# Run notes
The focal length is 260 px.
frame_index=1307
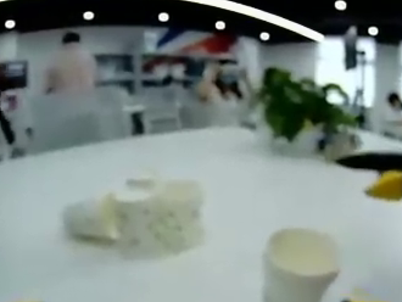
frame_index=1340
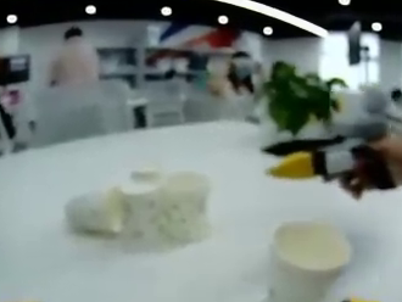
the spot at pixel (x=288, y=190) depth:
54 centimeters
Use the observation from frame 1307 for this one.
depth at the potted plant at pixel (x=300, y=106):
81 centimeters
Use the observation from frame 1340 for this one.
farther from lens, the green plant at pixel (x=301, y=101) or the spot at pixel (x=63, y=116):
the spot at pixel (x=63, y=116)
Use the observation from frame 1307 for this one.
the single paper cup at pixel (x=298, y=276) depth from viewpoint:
17 centimeters
